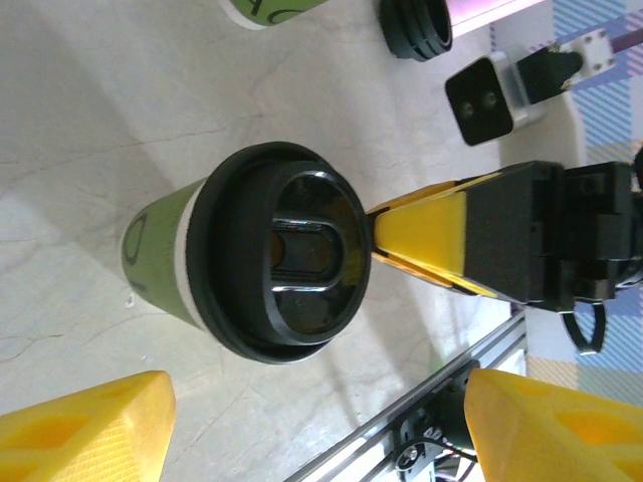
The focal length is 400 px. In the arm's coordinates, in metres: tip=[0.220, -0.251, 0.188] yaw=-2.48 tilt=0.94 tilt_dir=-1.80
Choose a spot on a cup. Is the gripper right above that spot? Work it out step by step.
Cup: at (253, 253)
Going straight down, the gripper lands at: (86, 328)
Gap right in the picture: about 0.007 m
Gap up in the picture: about 0.034 m
Picture right, in the arm's axes = (cos(yaw), sin(yaw)) = (cos(-2.48), sin(-2.48)) = (-0.789, -0.614)
Picture up, in the arm's axes = (-sin(yaw), cos(yaw)) = (0.614, -0.789)
Move = gap right * picture right + gap up * picture up = 0.007 * (-0.789, -0.614) + 0.034 * (0.614, -0.789) = (0.015, -0.031) m
Goal = tip + move = (0.220, -0.251) + (0.015, -0.031) = (0.235, -0.282) m
Distance to move = sqrt(0.015^2 + (-0.031)^2) = 0.034 m
Lined up (within 0.02 m)? 0.034 >= 0.02, so no
